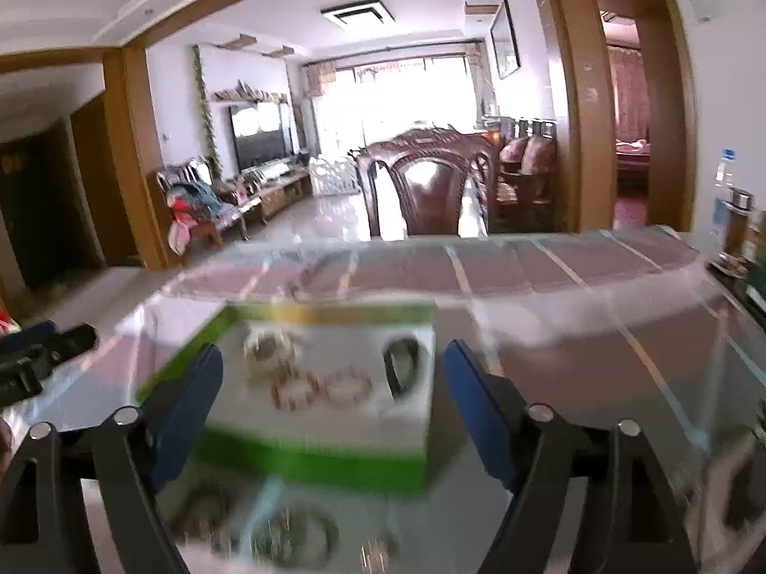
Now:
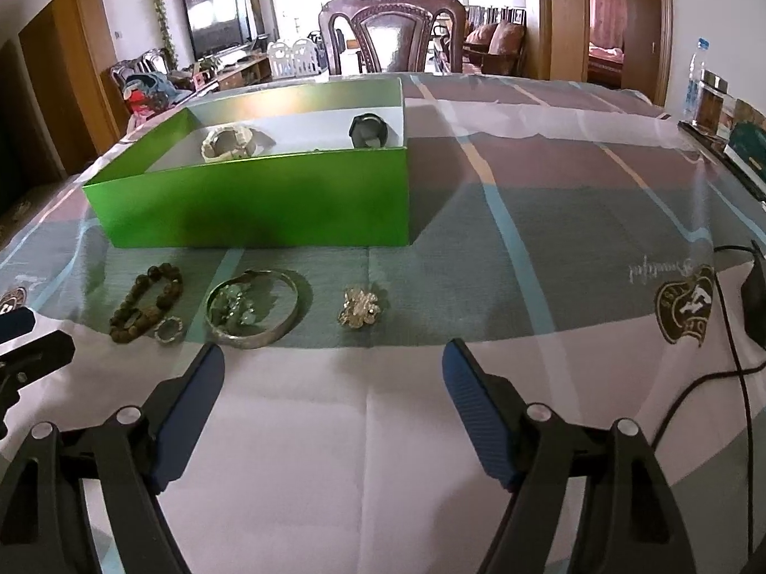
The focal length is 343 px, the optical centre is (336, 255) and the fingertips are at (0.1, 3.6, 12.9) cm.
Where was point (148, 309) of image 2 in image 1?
[200, 522]
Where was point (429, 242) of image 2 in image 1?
[440, 491]
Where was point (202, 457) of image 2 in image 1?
out of view
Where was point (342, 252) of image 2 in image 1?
[365, 498]
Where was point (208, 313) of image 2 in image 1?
[253, 542]
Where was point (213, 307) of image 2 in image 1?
[257, 539]
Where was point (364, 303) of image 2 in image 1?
[377, 557]
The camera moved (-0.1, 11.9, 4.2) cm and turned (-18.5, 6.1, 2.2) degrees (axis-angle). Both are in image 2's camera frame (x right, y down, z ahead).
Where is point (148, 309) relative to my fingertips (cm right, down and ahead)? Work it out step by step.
Match in image 1: (200, 522)
Lens distortion: too large to triangulate
Depth ≈ 20.9 cm
Right of the camera ≈ -13.0 cm
Down from the camera ≈ 3.7 cm
Offset = (right, down, depth) − fingertips = (-13.0, 3.7, 20.9) − (0.1, 3.6, 12.9) = (-13.1, 0.1, 8.0) cm
Would the fingertips close on that exact spot? no
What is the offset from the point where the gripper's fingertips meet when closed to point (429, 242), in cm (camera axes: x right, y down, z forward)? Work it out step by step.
Match in image 1: (440, 491)
Lens distortion: too large to triangulate
Depth ≈ 23.4 cm
Right of the camera ≈ 6.5 cm
Down from the camera ≈ -1.0 cm
Offset = (right, down, depth) − fingertips = (6.5, -1.0, 23.4) − (0.1, 3.6, 12.9) = (6.4, -4.6, 10.5) cm
Would the fingertips close on that exact spot? no
